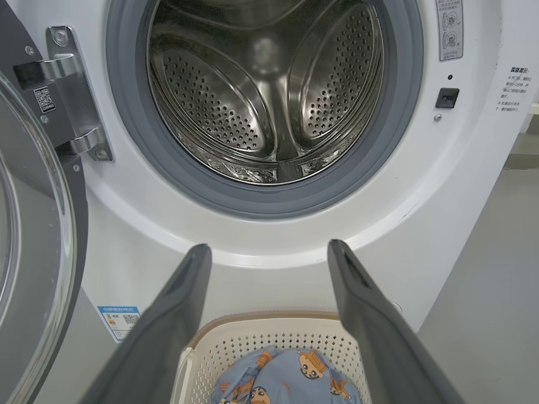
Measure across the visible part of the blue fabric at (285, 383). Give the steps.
Real span ≈ 20.8 cm
Endpoints: (216, 383), (350, 383)
Span in pixels = 350 - 216 = 134 px
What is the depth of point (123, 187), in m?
0.362
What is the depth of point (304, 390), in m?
0.443
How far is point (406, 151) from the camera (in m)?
0.358
